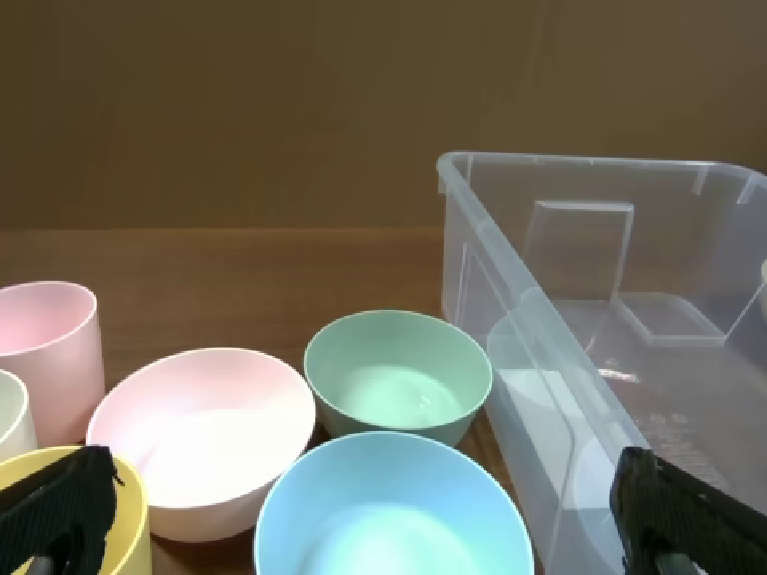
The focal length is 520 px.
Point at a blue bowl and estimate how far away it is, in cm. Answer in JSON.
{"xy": [385, 505], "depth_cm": 27.8}
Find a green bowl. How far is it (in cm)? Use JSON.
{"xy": [400, 376], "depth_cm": 38.2}
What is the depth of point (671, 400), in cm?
38.0
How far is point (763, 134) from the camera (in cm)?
63.5
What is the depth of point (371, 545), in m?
0.263
